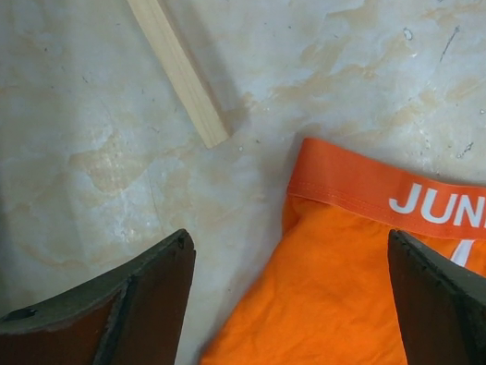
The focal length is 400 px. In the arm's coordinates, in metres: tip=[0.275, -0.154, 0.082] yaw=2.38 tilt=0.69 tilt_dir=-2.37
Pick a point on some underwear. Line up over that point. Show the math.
Underwear: pixel (304, 355)
Going straight down, the gripper lands at: (286, 204)
Offset right in the picture ≈ 0.009 m
Offset up in the picture ≈ -0.087 m
Picture right, in the arm's axes = (cos(yaw), sin(yaw)) = (cos(2.38), sin(2.38)) = (-0.724, 0.690)
Picture up, in the arm's axes = (-sin(yaw), cos(yaw)) = (-0.690, -0.724)
Move = offset right * picture right + offset up * picture up = 0.009 * (-0.724, 0.690) + (-0.087) * (-0.690, -0.724) = (0.054, 0.069) m
Target = tip + move = (0.275, -0.154) + (0.054, 0.069) = (0.329, -0.085) m
Length of the move = sqrt(0.054^2 + 0.069^2) = 0.088 m
Lined up to begin with (within 0.02 m)? 0.088 >= 0.02, so no
